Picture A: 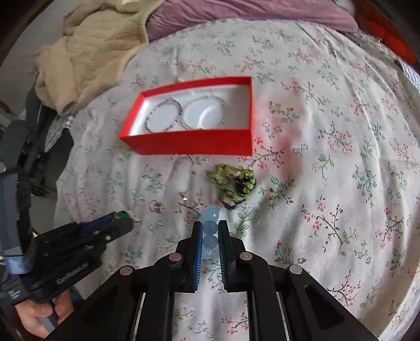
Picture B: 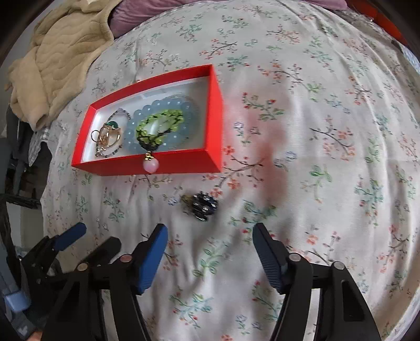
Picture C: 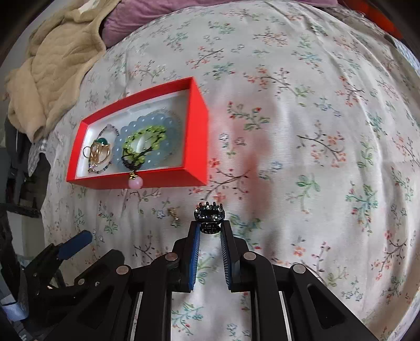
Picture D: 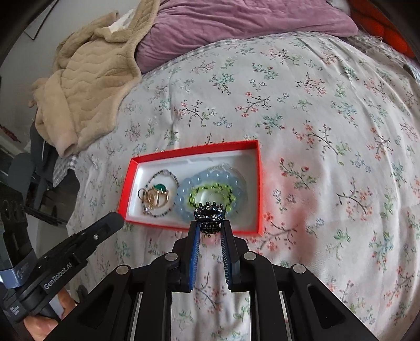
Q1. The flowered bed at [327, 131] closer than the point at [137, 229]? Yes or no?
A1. Yes.

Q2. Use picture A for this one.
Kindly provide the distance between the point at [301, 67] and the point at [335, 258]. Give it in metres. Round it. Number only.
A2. 0.31

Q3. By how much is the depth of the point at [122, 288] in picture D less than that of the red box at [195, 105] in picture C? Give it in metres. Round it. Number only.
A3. 0.08

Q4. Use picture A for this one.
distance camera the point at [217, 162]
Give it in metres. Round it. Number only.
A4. 0.21

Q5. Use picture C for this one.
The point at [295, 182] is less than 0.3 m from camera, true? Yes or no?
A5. Yes.

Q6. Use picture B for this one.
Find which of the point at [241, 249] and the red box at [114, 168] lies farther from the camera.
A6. red box at [114, 168]

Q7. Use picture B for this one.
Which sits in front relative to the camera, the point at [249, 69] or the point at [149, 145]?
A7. point at [149, 145]

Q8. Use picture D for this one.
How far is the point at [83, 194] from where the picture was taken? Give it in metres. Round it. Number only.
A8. 0.39

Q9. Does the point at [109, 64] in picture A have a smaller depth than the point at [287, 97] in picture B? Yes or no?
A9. No.

